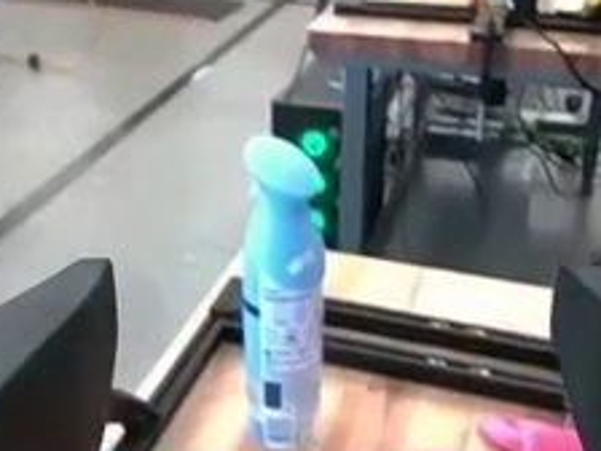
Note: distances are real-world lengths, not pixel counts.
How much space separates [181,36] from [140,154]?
1.43 meters

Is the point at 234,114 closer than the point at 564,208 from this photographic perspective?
No

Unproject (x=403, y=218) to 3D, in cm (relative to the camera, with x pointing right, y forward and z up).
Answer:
(30.3, 260.4, 2.3)

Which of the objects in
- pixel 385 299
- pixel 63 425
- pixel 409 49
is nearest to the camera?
pixel 63 425

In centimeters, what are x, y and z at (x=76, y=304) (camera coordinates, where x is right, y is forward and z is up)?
(-2.3, 9.0, -0.8)

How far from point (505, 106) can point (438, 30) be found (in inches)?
48.06

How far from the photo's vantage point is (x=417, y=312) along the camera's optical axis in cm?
85.7

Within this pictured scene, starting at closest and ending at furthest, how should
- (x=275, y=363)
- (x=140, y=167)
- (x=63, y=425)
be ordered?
(x=63, y=425), (x=275, y=363), (x=140, y=167)

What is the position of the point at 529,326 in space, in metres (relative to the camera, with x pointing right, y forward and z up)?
(0.214, 0.832, -0.093)

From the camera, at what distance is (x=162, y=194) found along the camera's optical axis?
2.99m

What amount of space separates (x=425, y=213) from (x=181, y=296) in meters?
0.77

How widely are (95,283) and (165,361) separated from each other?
27.20 inches

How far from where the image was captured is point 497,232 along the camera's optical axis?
2554 millimetres

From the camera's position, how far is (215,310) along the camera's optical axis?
821 mm

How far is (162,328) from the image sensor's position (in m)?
2.32

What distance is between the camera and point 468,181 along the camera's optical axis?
2828 millimetres

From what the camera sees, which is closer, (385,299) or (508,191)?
(385,299)

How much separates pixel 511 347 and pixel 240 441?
257 millimetres

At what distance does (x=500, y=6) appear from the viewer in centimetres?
174.5

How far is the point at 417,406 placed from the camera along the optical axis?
2.448 ft

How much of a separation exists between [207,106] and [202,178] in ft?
2.26

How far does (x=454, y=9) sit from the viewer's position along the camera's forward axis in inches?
71.19

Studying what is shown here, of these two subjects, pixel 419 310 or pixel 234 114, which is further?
pixel 234 114
